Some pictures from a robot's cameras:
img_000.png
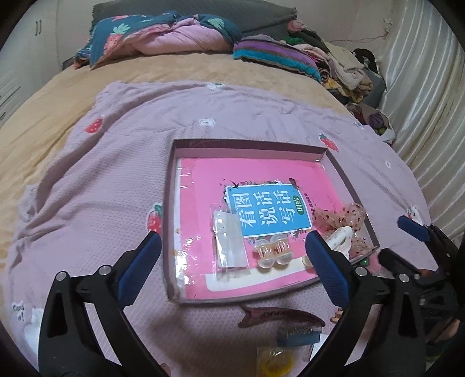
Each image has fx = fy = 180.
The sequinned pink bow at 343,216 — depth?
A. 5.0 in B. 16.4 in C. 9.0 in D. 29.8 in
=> C
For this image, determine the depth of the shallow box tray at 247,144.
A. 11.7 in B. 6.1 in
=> A
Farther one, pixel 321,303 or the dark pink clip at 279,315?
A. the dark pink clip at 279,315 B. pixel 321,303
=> B
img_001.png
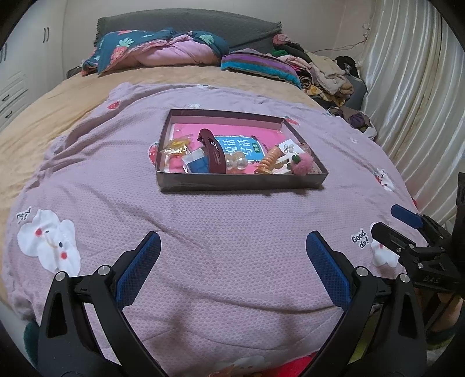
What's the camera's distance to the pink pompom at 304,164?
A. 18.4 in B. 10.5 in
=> B
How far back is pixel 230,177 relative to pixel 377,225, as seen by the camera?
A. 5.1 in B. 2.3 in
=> A
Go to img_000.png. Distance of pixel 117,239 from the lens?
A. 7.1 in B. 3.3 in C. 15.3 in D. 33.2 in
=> A
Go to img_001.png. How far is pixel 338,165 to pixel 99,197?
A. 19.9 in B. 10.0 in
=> A
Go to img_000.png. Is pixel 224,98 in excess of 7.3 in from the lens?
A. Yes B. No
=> A
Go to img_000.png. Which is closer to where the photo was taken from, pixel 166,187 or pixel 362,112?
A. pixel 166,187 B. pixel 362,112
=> A
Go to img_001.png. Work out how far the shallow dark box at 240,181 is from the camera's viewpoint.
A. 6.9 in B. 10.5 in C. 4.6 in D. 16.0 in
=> B
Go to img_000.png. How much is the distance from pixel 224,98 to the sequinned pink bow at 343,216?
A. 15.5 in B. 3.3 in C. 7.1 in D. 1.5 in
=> A
